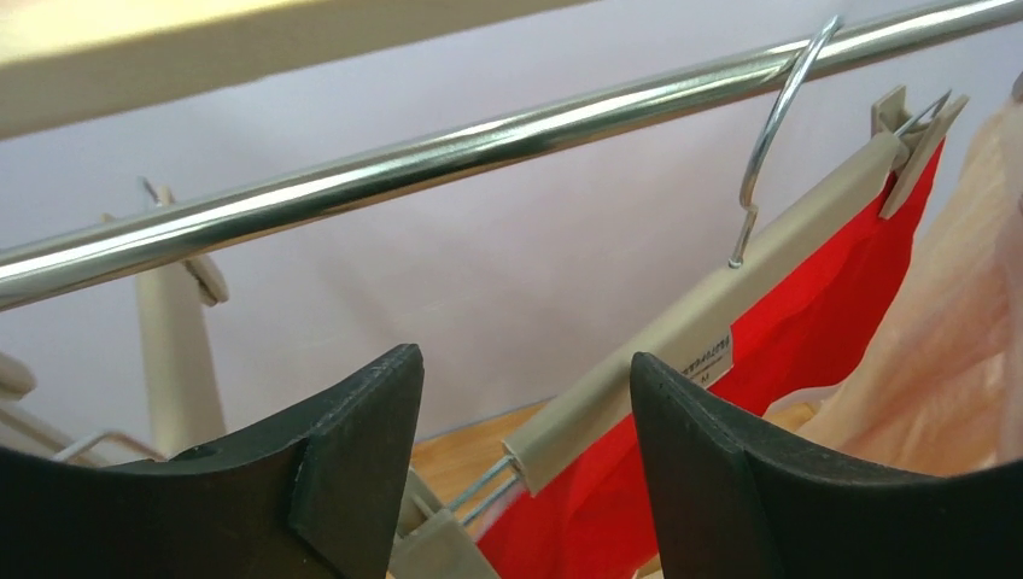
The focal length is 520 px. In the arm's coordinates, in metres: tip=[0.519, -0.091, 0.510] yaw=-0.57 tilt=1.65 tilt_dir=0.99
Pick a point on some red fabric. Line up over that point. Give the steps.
Red fabric: at (573, 533)
Spot straight below the gripper: (518, 359)
Gap right in the image ≈ 0.012 m
Gap up in the image ≈ -0.019 m
Image right, in the arm's axes = (cos(yaw), sin(yaw)) = (cos(-0.57), sin(-0.57)) = (0.842, -0.540)
Image up, in the arm's axes = (-sin(yaw), cos(yaw)) = (0.540, 0.842)
Move = gap right × image right + gap up × image up = 0.012 × (0.842, -0.540) + (-0.019) × (0.540, 0.842) = (0.000, -0.022) m
Goal = tip + move = (0.519, -0.091) + (0.000, -0.022) = (0.519, -0.113) m
Distance to move = √(0.000² + (-0.022)²) = 0.022 m
Lined up before the move (within 0.02 m)? 0.022 ≥ 0.02, so no
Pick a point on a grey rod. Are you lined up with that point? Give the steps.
Grey rod: at (69, 262)
Spot straight below the gripper: (518, 359)
Gap right in the image ≈ -0.068 m
Gap up in the image ≈ -0.028 m (as if seen from straight overhead; perspective puts the point's pixel above the landing spot)
Image right, in the arm's axes = (cos(yaw), sin(yaw)) = (cos(-0.57), sin(-0.57)) = (0.842, -0.540)
Image up, in the arm's axes = (-sin(yaw), cos(yaw)) = (0.540, 0.842)
Move = gap right × image right + gap up × image up = -0.068 × (0.842, -0.540) + (-0.028) × (0.540, 0.842) = (-0.072, 0.013) m
Goal = tip + move = (0.519, -0.091) + (-0.072, 0.013) = (0.447, -0.078) m
Distance to move = √((-0.072)² + 0.013²) = 0.073 m
Lined up (within 0.02 m)? 0.073 ≥ 0.02, so no
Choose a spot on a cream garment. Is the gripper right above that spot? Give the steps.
Cream garment: at (922, 415)
Spot straight below the gripper: (518, 359)
Gap right in the image ≈ 0.186 m
Gap up in the image ≈ 0.049 m (as if seen from straight overhead; perspective puts the point's pixel below the landing spot)
Image right, in the arm's axes = (cos(yaw), sin(yaw)) = (cos(-0.57), sin(-0.57)) = (0.842, -0.540)
Image up, in the arm's axes = (-sin(yaw), cos(yaw)) = (0.540, 0.842)
Move = gap right × image right + gap up × image up = 0.186 × (0.842, -0.540) + 0.049 × (0.540, 0.842) = (0.183, -0.059) m
Goal = tip + move = (0.519, -0.091) + (0.183, -0.059) = (0.702, -0.150) m
Distance to move = √(0.183² + (-0.059)²) = 0.192 m
Lined up (within 0.02 m)? 0.192 ≥ 0.02, so no
